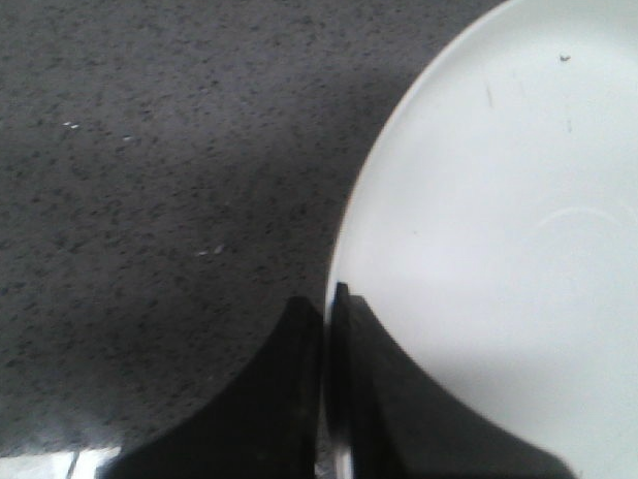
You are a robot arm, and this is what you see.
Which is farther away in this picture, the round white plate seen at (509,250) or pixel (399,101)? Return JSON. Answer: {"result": "pixel (399,101)"}
